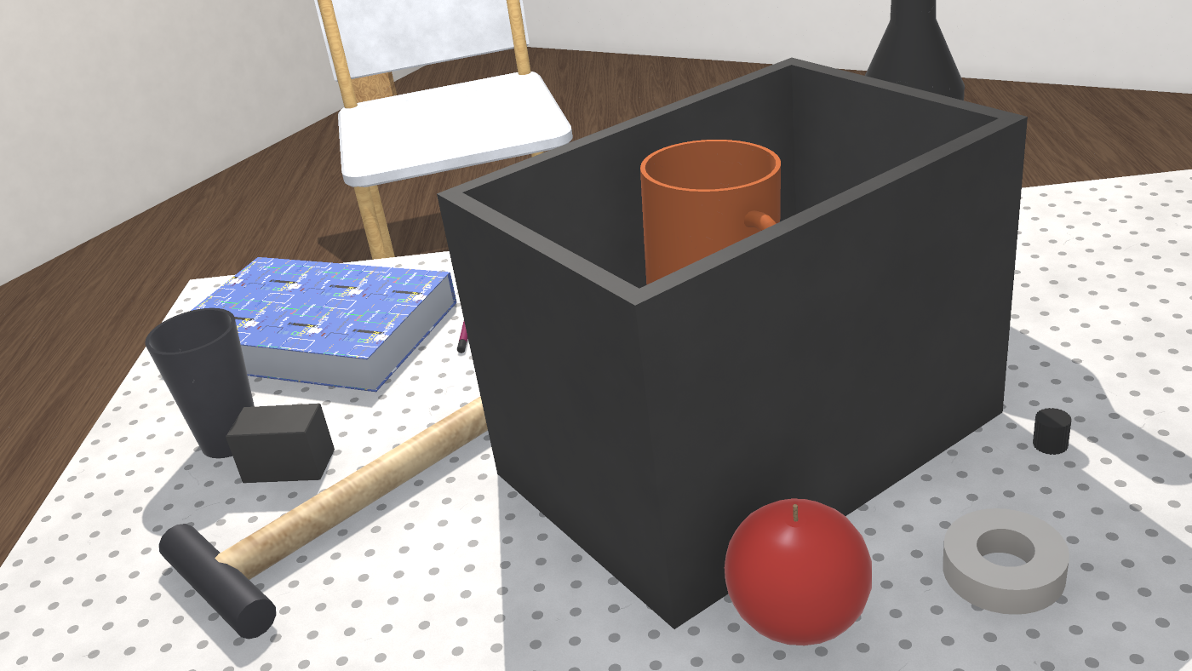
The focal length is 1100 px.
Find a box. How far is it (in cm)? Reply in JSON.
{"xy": [281, 443], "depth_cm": 79.4}
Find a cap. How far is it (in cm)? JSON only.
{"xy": [1051, 431], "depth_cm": 72.5}
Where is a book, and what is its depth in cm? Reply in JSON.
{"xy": [331, 318], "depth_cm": 94.9}
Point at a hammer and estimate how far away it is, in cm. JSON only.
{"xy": [306, 524], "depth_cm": 73.7}
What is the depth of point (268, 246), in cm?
290.8
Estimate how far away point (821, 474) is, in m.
0.675
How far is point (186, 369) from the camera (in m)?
0.796
